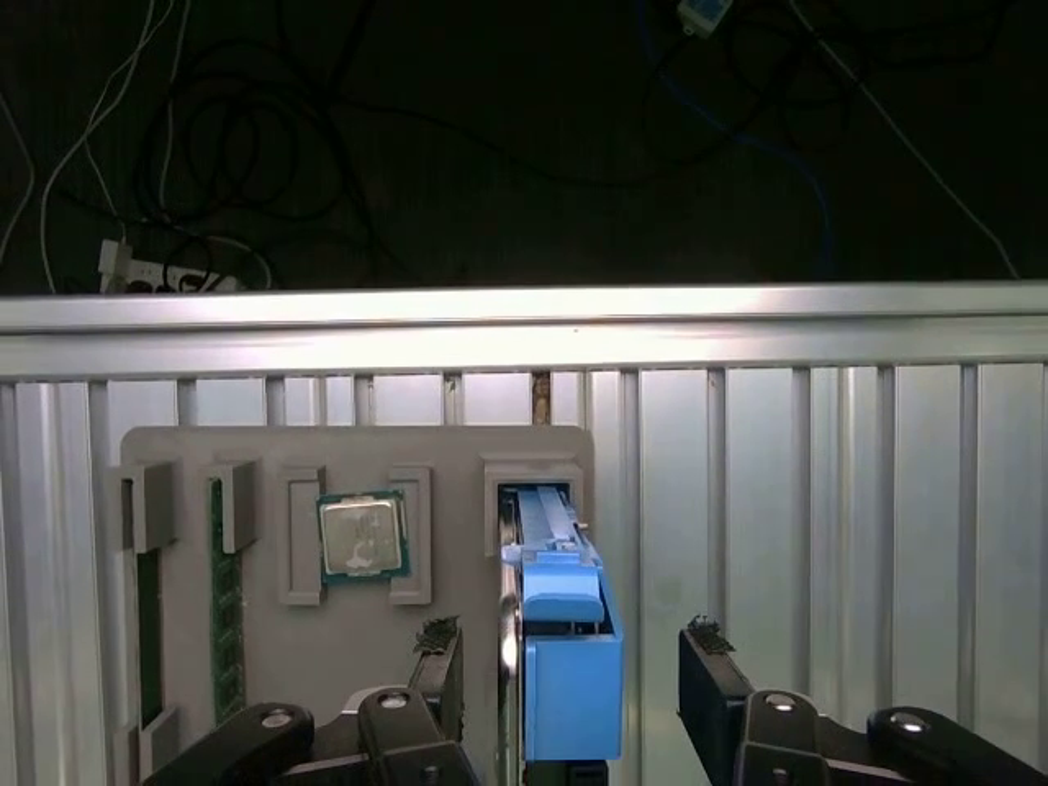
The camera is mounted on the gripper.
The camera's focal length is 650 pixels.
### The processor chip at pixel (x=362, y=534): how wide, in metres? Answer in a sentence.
The true width of the processor chip at pixel (x=362, y=534) is 0.036 m.

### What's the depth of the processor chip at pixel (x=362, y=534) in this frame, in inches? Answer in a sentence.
In this image, the depth of the processor chip at pixel (x=362, y=534) is roughly 10.7 in.

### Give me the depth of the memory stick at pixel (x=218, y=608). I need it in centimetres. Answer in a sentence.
The range from the camera to the memory stick at pixel (x=218, y=608) is 26.2 cm.

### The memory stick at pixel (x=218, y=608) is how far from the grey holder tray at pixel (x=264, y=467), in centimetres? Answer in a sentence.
Measured point to point, the grey holder tray at pixel (x=264, y=467) and the memory stick at pixel (x=218, y=608) are 6.0 cm apart.

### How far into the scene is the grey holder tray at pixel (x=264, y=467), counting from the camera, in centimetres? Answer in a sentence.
The grey holder tray at pixel (x=264, y=467) lies at roughly 28.1 cm from the camera.

